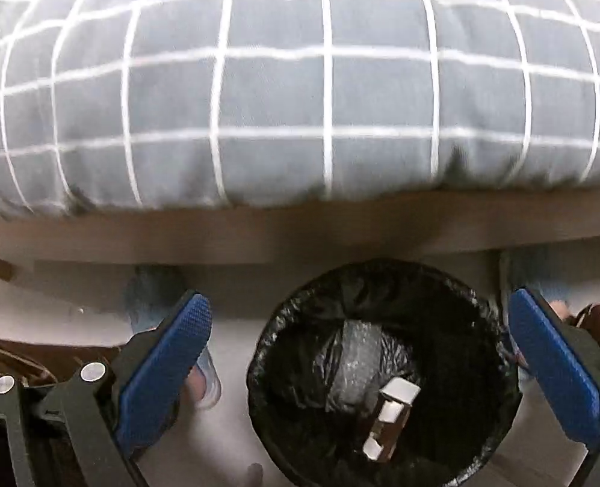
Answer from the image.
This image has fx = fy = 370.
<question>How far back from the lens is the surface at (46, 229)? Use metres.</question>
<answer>approx. 0.298 metres</answer>
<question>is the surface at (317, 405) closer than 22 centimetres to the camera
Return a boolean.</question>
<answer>false</answer>
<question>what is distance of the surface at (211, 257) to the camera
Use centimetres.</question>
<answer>approx. 36.4 centimetres</answer>
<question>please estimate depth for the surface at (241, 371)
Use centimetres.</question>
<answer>approx. 61.1 centimetres</answer>
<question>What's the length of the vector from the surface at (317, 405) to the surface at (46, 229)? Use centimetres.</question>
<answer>approx. 41.6 centimetres</answer>
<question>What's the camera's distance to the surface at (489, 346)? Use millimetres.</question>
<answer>approx. 356 millimetres</answer>
